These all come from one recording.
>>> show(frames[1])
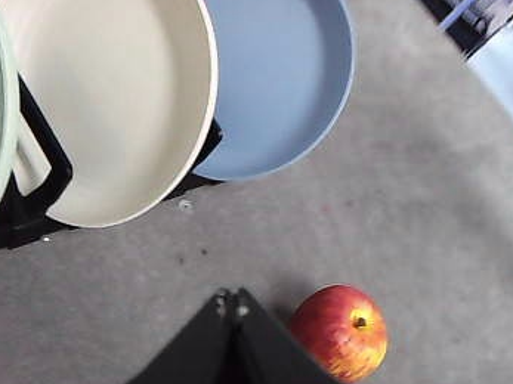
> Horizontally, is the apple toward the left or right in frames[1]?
Right
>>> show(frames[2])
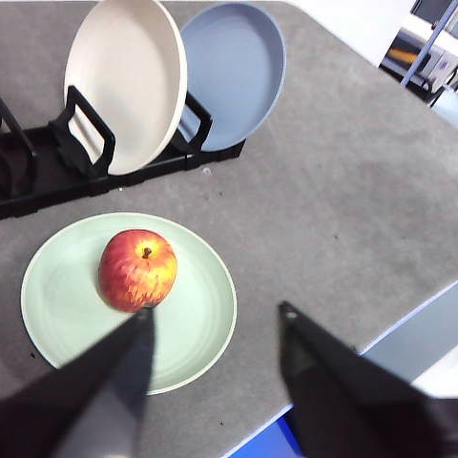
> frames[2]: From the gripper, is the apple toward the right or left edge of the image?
Left
